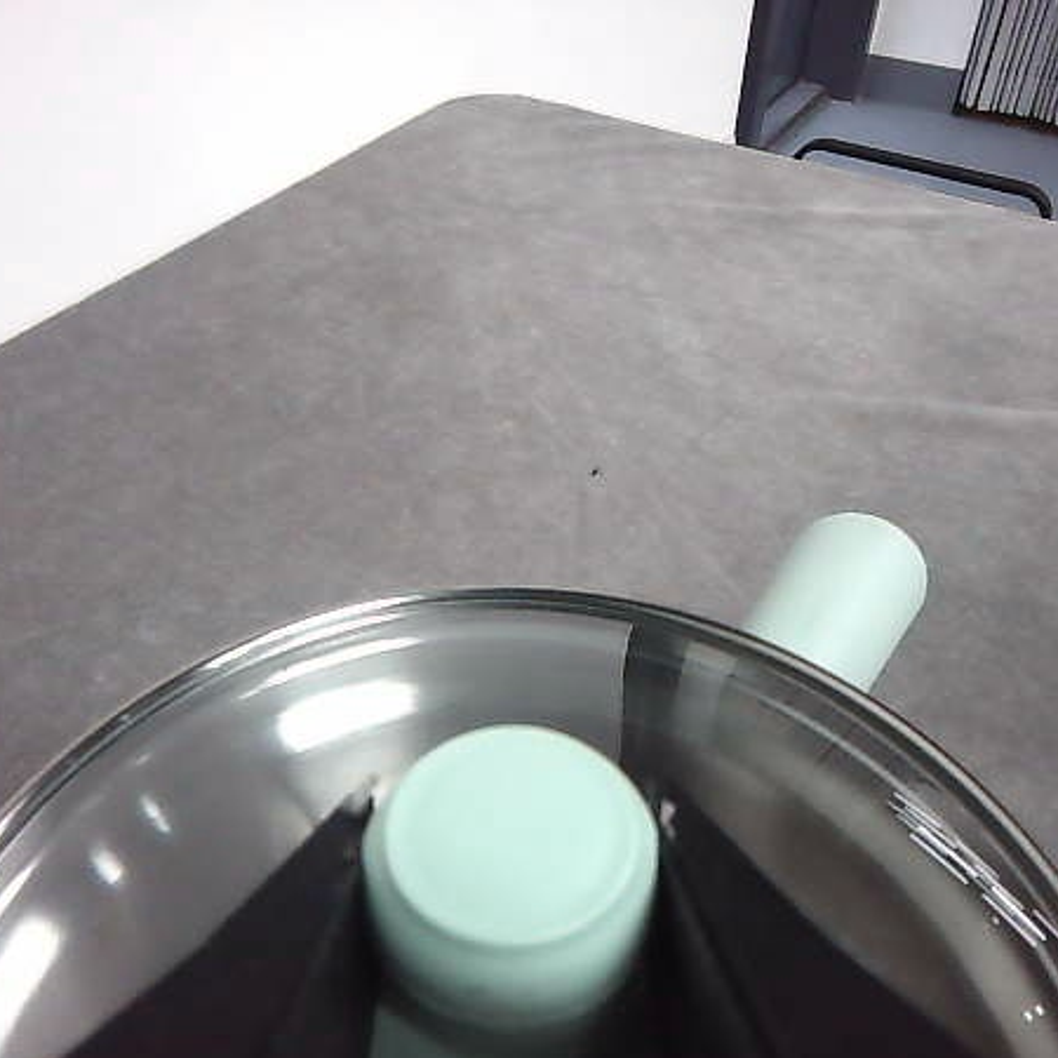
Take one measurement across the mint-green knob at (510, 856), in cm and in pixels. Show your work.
Actual size ~ 3.1 cm
Edge pixels: (474, 1021), (540, 727)
Size in the image = sqrt((540 - 474)**2 + (1021 - 727)**2) = 301 px
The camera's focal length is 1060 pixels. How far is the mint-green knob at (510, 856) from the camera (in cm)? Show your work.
Distance = focal length * actual size / size in the image = 1060 * 3.1 / 301 = 10.9 cm
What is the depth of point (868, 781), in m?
0.174
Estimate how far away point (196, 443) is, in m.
0.462
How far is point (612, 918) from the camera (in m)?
0.102
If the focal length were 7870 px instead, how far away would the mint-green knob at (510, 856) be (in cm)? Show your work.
Distance = focal length * actual size / size in the image = 7870 * 3.1 / 301 = 81.1 cm
